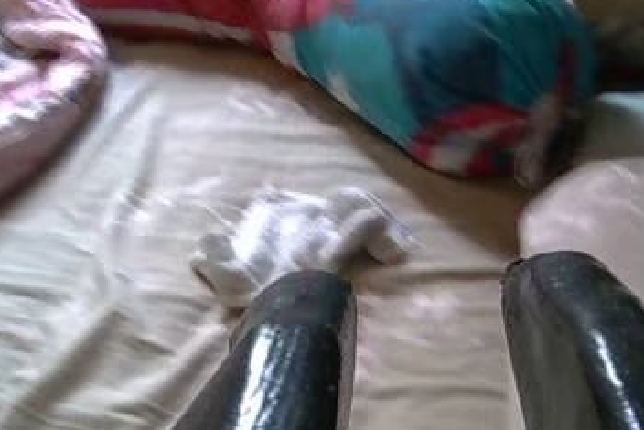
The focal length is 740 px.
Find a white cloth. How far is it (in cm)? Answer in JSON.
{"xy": [295, 240], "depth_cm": 69.2}
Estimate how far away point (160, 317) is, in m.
0.643
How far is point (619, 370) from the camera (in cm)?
6.9
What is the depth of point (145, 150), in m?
0.855
